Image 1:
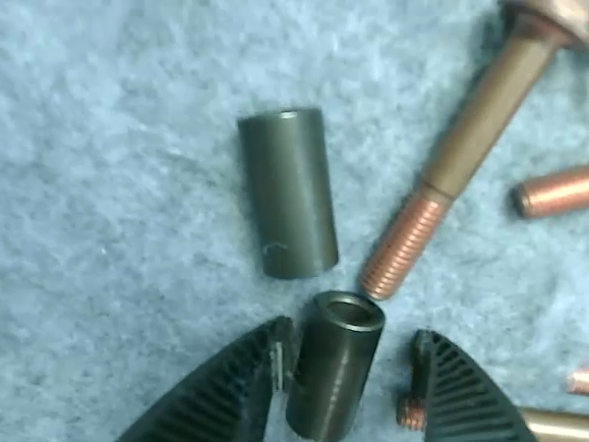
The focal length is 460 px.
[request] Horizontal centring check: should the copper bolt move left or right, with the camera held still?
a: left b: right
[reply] a: left
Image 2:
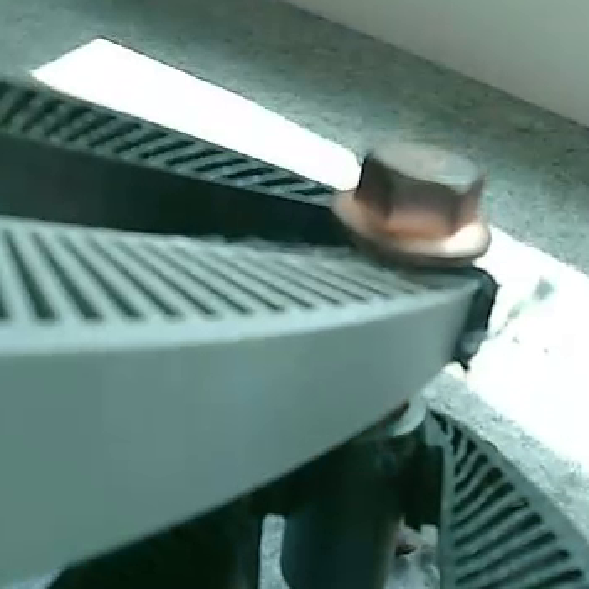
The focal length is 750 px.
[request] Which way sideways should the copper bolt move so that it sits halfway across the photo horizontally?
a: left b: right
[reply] a: left
